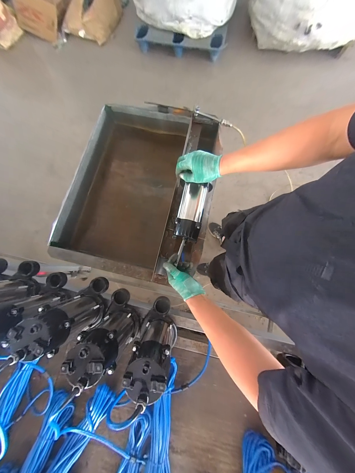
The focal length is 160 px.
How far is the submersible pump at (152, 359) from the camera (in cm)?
43.4
